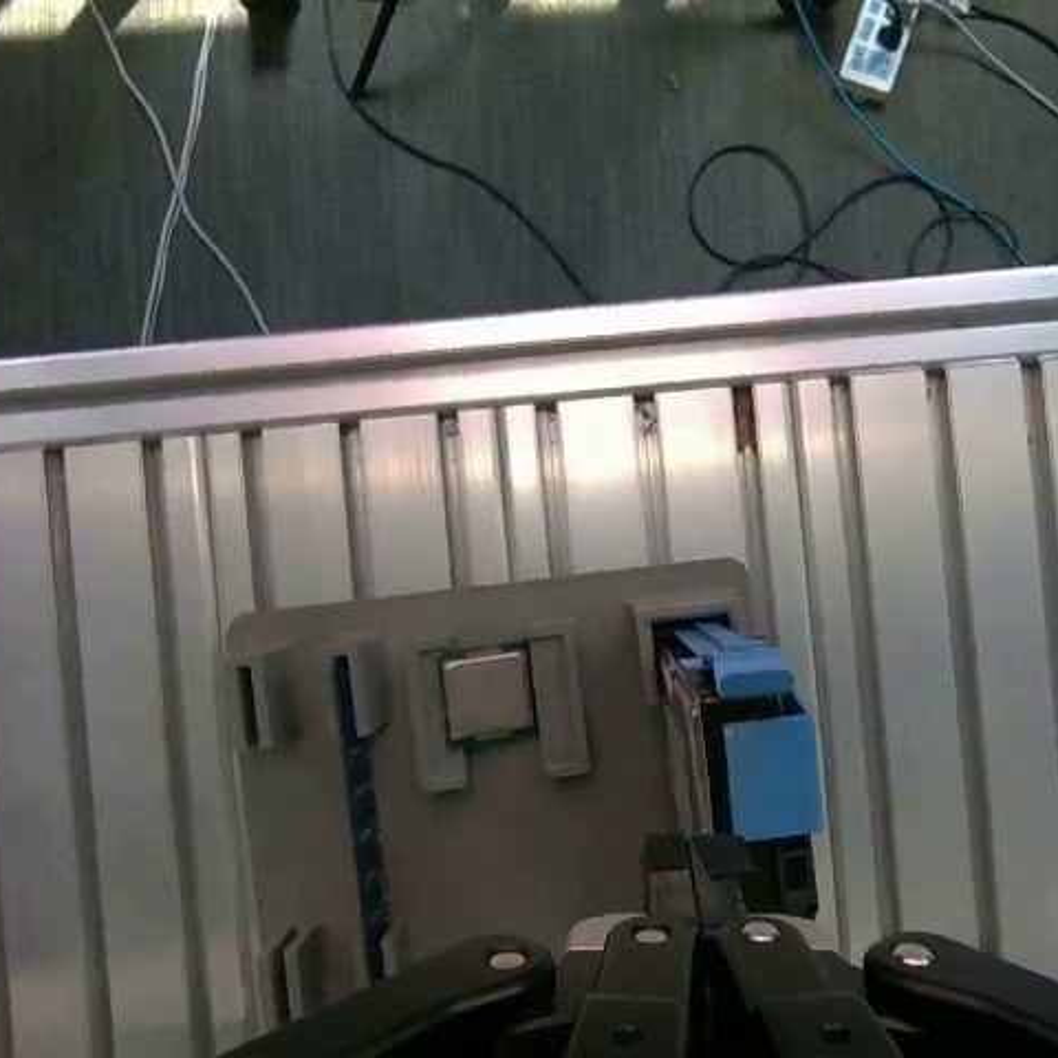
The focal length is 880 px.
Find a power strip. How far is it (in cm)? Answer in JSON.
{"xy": [871, 65], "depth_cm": 119.5}
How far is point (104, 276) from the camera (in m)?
1.196
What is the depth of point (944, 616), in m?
0.357
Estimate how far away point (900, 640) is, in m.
0.356
